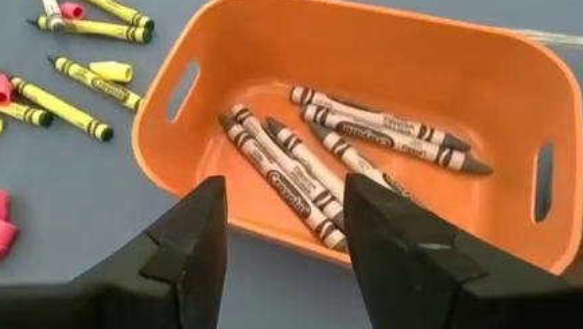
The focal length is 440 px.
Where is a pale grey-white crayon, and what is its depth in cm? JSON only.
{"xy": [442, 155], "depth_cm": 20.6}
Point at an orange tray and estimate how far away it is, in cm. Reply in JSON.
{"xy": [449, 73], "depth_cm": 19.8}
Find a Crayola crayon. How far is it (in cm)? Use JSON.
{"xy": [30, 91], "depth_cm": 25.8}
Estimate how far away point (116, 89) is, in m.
0.25
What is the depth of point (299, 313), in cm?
18.3
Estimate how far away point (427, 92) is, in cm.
21.2
